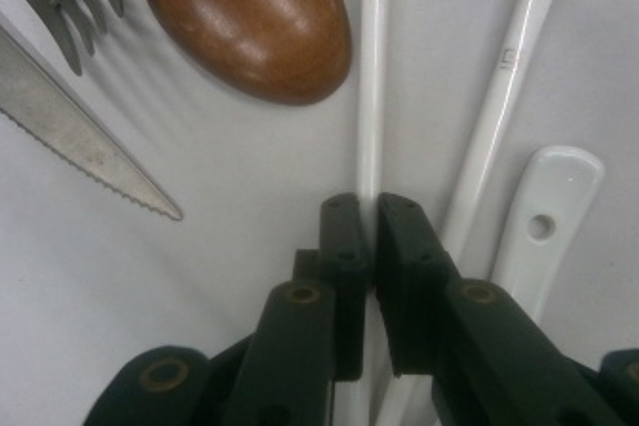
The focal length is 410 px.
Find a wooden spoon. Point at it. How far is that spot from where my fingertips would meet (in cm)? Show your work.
Where the fingertips would meet: at (362, 229), depth ~ 11.2 cm
Wooden spoon: at (255, 21), depth ~ 9.6 cm
Ahead = object depth - fingertip depth = 9.6 - 11.2 = -1.6 cm
Right of the fingertips ~ -2.6 cm
Down from the fingertips ~ -5.0 cm
Straight-line distance = sqrt(ahead**2 + right**2 + down**2) = sqrt((-1.6)**2 + (-2.6)**2 + (-5.0)**2) = 5.9 cm
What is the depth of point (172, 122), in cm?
11.3
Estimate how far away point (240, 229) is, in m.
0.114
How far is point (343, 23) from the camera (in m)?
0.101
